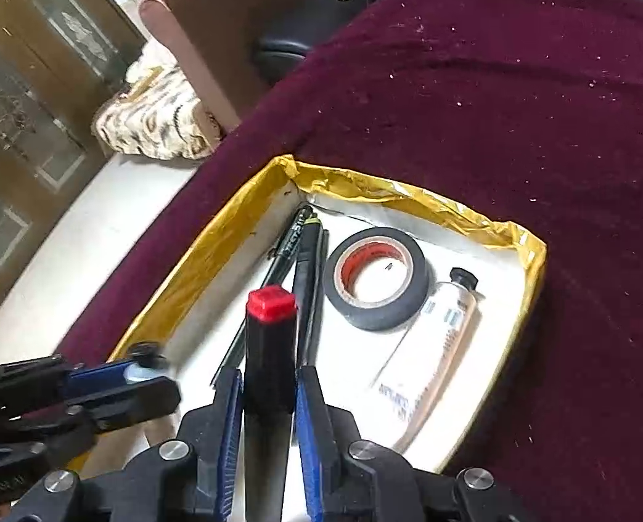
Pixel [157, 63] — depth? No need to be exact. Looking through the camera, pixel [157, 63] is about 204 cm away.
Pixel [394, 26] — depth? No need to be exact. Looking through the camera, pixel [394, 26] is about 40 cm away.
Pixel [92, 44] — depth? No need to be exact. Looking through the camera, pixel [92, 44] is about 217 cm away.
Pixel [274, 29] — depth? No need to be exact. Looking through the camera, pixel [274, 29] is about 118 cm away.
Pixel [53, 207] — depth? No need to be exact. Looking through the camera, pixel [53, 207] is about 232 cm away.
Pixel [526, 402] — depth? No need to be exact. Looking through the camera, pixel [526, 402] is about 15 cm away.
